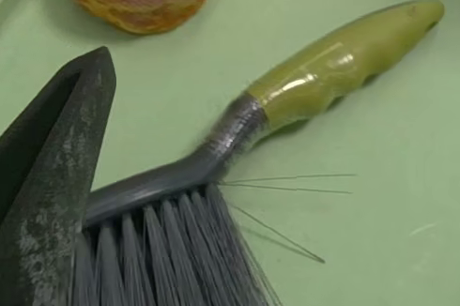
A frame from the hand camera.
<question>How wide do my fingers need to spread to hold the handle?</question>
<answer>Roughly 2.7 cm</answer>
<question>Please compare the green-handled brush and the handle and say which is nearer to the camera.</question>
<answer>The green-handled brush</answer>
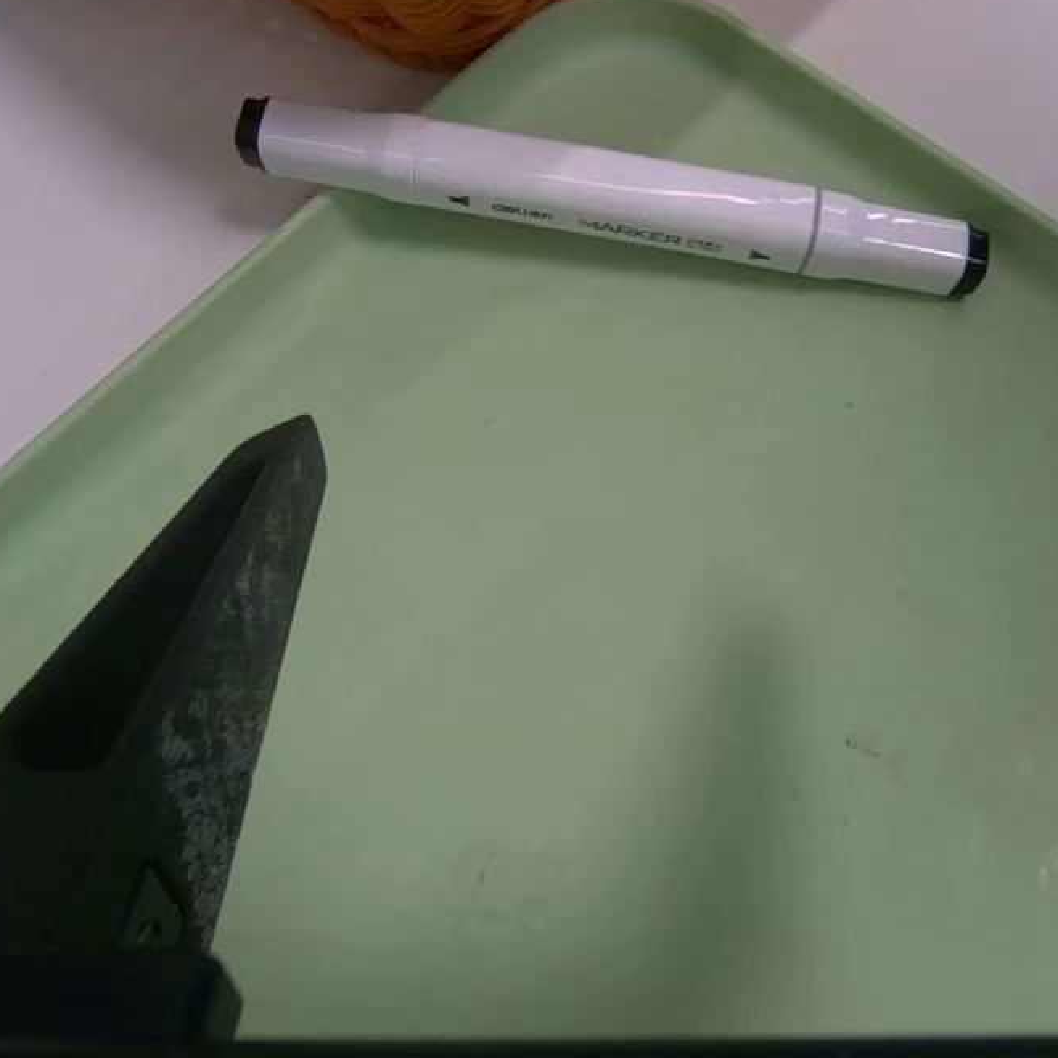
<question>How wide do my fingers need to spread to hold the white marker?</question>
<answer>Roughly 1.7 cm</answer>
